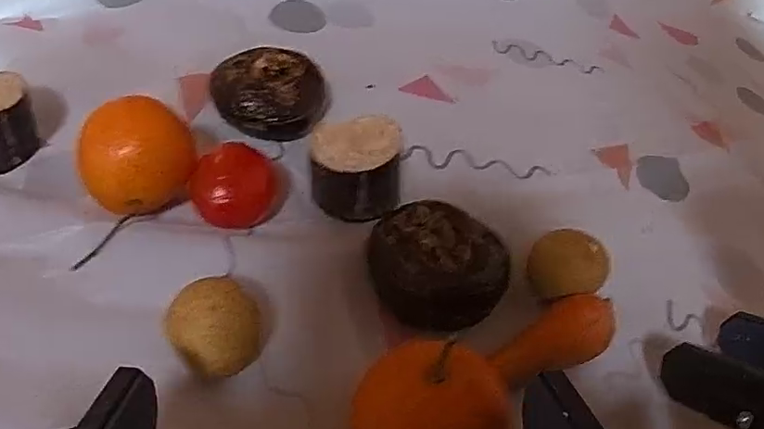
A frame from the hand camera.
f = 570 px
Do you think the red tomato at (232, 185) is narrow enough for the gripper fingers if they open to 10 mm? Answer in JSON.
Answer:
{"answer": false}
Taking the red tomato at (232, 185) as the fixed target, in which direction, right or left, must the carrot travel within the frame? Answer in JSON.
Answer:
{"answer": "left"}
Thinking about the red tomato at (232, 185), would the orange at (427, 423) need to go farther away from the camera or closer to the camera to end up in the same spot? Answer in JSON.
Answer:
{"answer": "farther"}
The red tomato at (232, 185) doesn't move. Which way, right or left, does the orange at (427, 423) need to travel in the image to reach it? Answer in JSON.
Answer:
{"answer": "left"}
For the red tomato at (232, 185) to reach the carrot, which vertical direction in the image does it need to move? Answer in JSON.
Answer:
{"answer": "down"}
